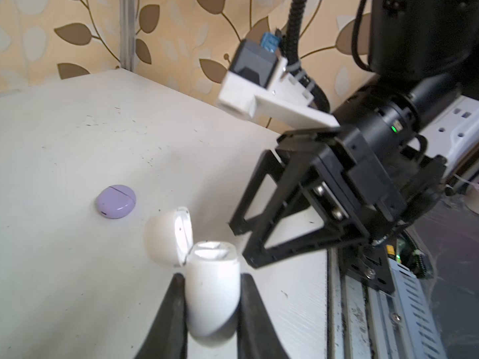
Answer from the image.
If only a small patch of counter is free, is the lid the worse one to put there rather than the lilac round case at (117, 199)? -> No
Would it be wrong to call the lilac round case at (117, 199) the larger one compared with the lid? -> No
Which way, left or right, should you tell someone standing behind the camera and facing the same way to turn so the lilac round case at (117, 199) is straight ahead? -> Left
